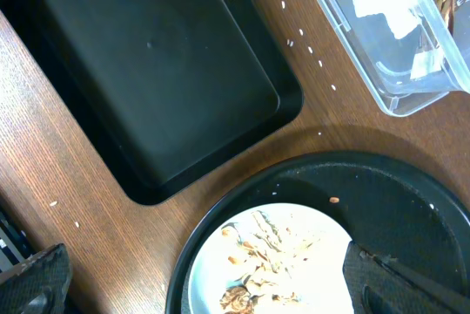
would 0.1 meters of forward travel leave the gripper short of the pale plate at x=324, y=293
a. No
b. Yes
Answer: b.
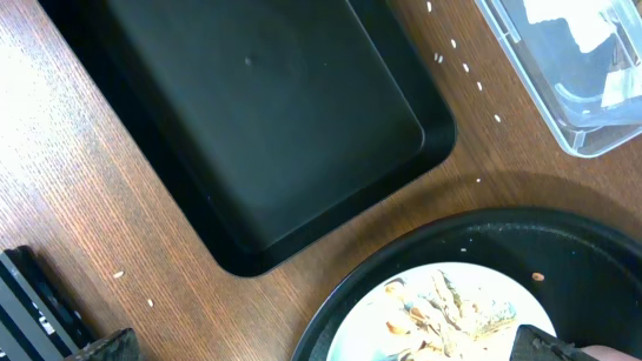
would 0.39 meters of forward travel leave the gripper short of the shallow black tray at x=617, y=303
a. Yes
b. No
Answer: b.
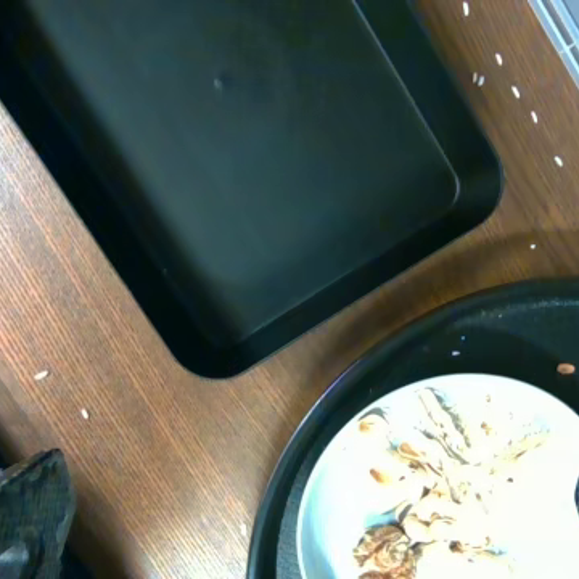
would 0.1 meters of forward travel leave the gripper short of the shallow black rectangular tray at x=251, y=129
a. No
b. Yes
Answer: b.
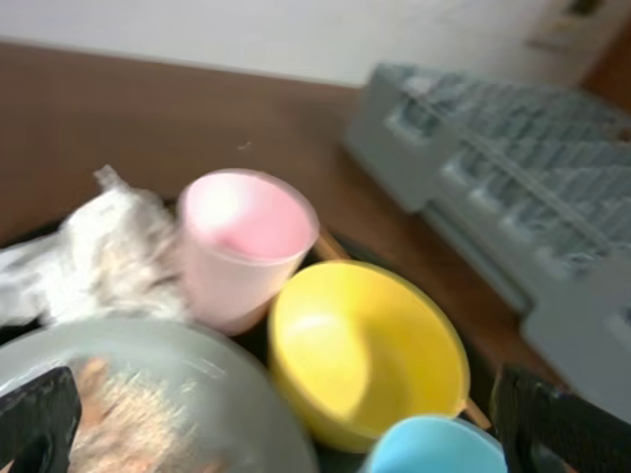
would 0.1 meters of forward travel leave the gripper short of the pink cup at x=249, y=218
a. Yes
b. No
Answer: a.
